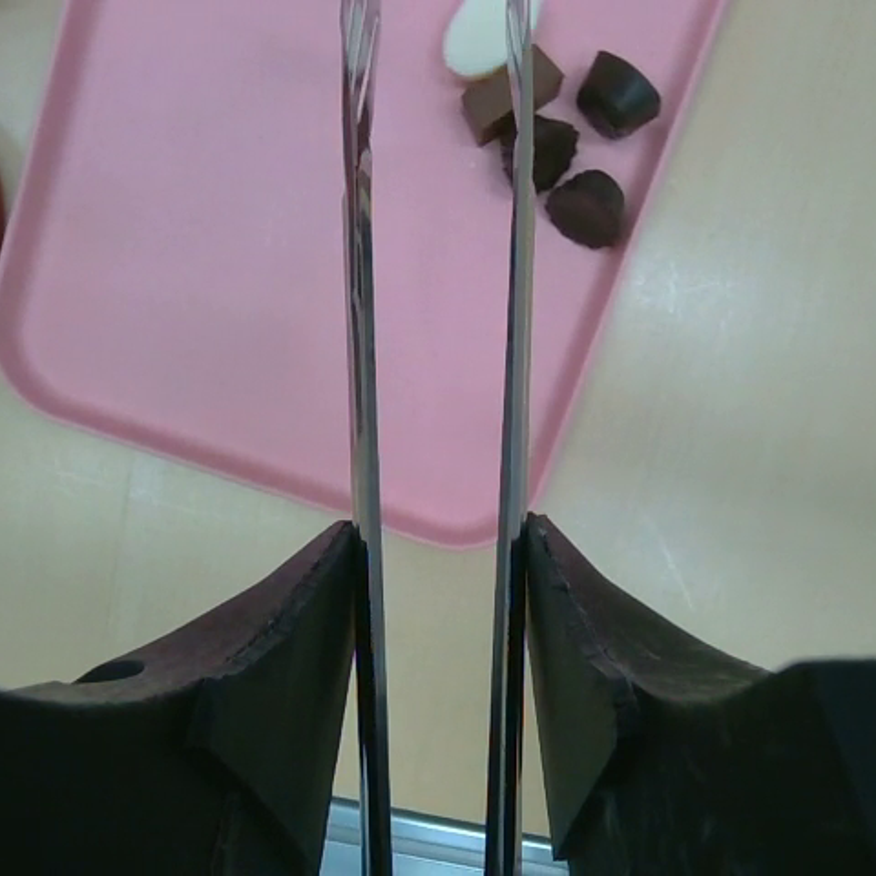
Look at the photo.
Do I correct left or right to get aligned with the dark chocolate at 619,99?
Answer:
right
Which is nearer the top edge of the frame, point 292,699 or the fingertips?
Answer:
the fingertips
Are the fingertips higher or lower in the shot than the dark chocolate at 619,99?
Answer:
lower
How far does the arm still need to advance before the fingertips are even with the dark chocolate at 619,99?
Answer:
16.7cm
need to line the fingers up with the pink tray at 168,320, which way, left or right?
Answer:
left
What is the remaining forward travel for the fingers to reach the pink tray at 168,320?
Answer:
13.6cm
